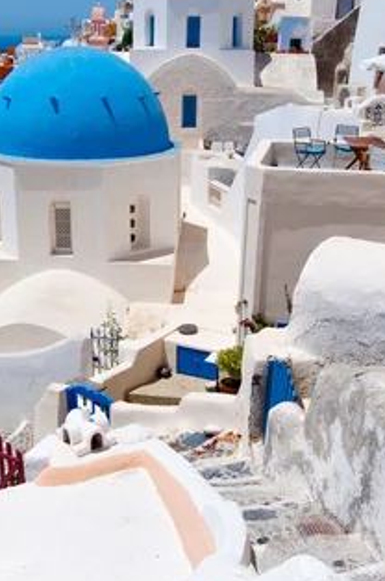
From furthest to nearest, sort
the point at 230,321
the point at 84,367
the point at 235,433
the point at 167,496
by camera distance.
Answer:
the point at 230,321 > the point at 84,367 > the point at 235,433 > the point at 167,496

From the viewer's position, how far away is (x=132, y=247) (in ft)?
46.9

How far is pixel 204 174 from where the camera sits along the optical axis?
1792 centimetres

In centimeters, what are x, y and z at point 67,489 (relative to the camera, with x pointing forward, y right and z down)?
(478, -89, 143)

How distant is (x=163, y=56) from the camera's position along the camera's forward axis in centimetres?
2637

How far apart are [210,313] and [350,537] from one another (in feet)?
26.2

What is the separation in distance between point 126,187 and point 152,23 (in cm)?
1564

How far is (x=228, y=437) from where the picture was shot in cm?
851

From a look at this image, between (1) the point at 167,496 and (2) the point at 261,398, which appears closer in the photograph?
(1) the point at 167,496

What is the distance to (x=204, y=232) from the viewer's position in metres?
15.9

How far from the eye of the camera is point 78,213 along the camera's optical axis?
13.5m

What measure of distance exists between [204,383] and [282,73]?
1993 centimetres

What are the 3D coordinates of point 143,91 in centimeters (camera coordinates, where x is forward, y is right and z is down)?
(1443, -103, -412)

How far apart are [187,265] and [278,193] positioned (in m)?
5.76

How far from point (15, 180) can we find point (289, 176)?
20.0ft

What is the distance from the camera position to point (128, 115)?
13803 mm

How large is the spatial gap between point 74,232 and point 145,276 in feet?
5.48

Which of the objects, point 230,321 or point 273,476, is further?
point 230,321

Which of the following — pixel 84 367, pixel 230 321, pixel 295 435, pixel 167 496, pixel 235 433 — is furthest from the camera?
pixel 230 321

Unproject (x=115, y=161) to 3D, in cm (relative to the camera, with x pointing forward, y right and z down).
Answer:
(1335, -150, -248)

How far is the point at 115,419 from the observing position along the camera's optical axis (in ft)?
30.0

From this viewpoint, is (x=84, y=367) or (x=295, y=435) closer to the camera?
(x=295, y=435)

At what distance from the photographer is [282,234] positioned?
9911 millimetres
